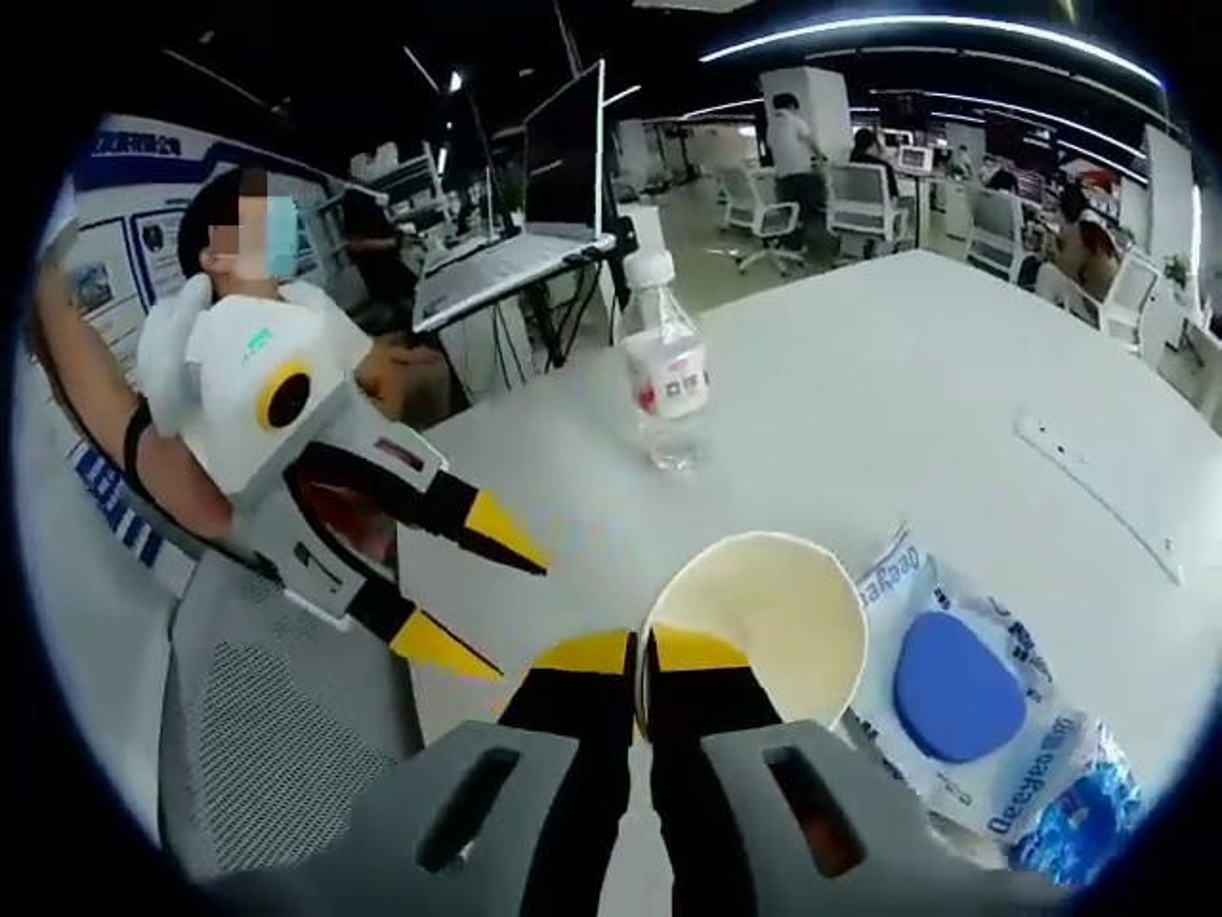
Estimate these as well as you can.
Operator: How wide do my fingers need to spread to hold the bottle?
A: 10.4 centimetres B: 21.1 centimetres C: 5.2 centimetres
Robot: C: 5.2 centimetres
